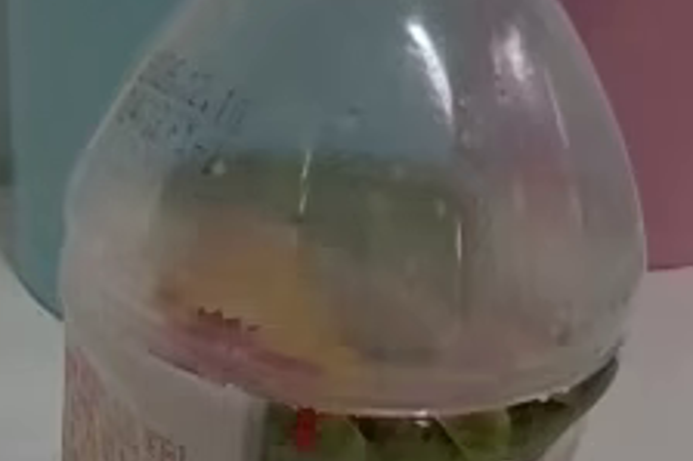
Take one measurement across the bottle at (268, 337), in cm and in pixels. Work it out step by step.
True size ≈ 5.9 cm
Opposite edges: (64, 280), (576, 424)
Size in pixels = √((576 - 64)² + (424 - 280)²) = 532 px
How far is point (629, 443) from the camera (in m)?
0.371
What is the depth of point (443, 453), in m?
0.125
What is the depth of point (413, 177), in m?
0.118
